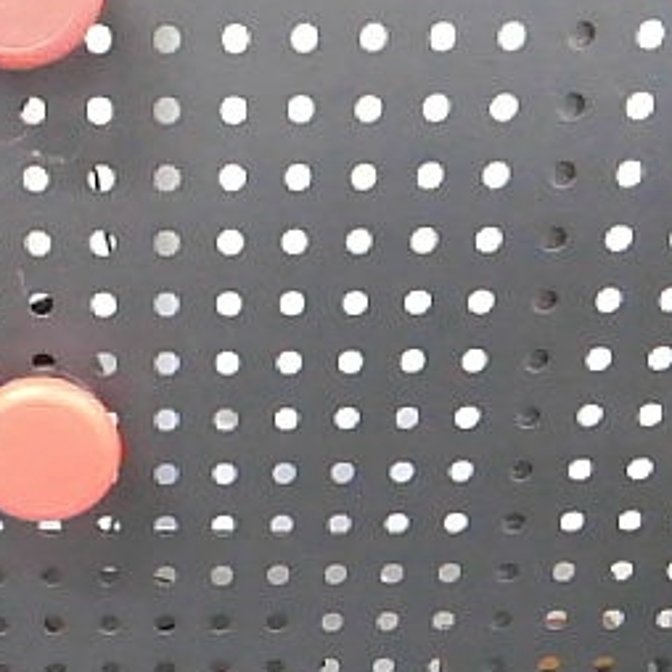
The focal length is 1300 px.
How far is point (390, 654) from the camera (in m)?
0.373
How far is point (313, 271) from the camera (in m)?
0.323
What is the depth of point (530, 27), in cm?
30.0
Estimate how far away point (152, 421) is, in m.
0.341
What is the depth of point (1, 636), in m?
0.370
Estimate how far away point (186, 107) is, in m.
0.306
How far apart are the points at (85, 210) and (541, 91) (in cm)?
11.1
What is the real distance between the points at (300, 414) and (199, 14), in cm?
10.1
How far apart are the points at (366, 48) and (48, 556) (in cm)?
15.4
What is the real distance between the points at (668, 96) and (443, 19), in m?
0.057
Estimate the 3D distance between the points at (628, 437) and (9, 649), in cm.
17.9
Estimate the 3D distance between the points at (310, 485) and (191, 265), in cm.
6.8
